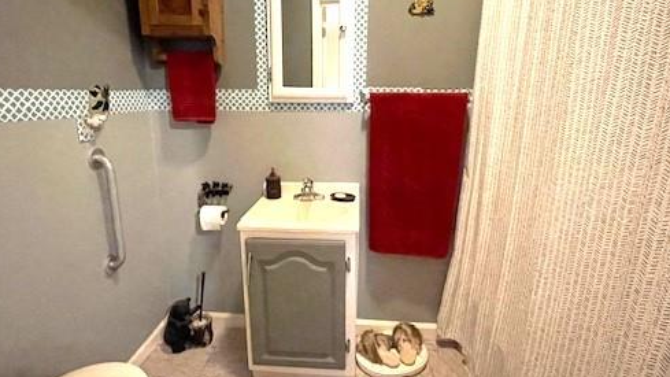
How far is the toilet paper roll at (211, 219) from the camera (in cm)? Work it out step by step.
Edge pixels: (197, 217), (227, 217)
Actual size ≈ 15.2 cm
Size in pixels = 227 - 197 = 30 px
Focal length ≈ 320 px
Distance from the camera = focal length × actual size / size in pixels = 320 × 15.2 / 30 = 162.1 cm
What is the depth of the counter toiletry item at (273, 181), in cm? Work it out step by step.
Edge pixels: (272, 167), (272, 199)
Actual size ≈ 16.6 cm
Size in pixels = 199 - 167 = 32 px
Distance from the camera = focal length × actual size / size in pixels = 320 × 16.6 / 32 = 166.0 cm
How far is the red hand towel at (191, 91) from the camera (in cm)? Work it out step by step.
Edge pixels: (192, 49), (192, 123)
Actual size ≈ 36.2 cm
Size in pixels = 123 - 49 = 74 px
Distance from the camera = focal length × actual size / size in pixels = 320 × 36.2 / 74 = 156.5 cm
